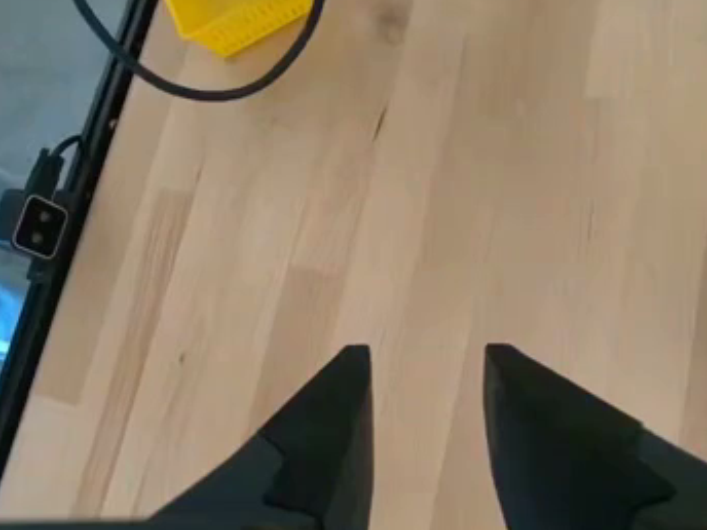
the surface at [72, 118] vs the surface at [75, 498] closest: The surface at [75, 498]
the surface at [518, 29] vs the surface at [640, 522] closest: The surface at [640, 522]
the surface at [93, 146] vs the surface at [344, 331] closest: The surface at [344, 331]
the surface at [403, 79] z-depth: 52.7 cm
